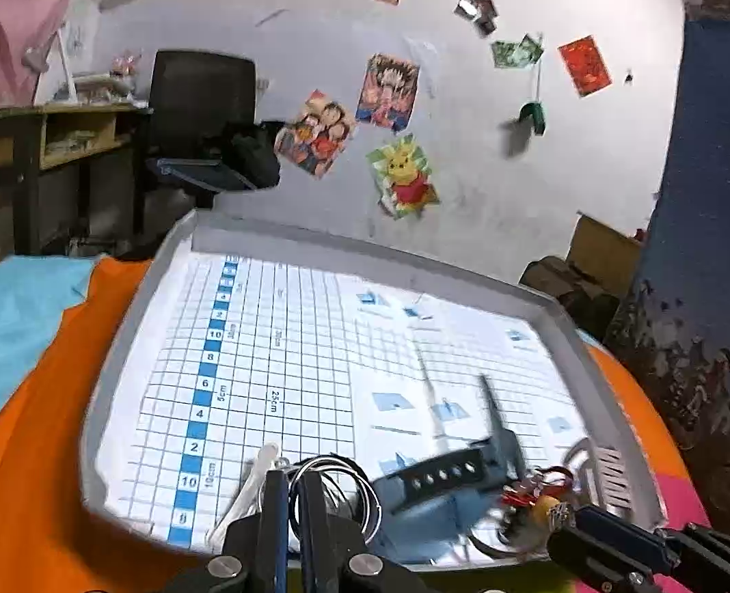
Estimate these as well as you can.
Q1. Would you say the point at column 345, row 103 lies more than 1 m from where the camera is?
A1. Yep.

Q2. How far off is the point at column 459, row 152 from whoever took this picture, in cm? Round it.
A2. 205 cm.

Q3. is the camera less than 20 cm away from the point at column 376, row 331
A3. Nope.

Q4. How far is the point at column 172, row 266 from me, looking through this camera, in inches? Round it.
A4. 11 in.

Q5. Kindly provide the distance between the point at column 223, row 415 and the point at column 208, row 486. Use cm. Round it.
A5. 4 cm.

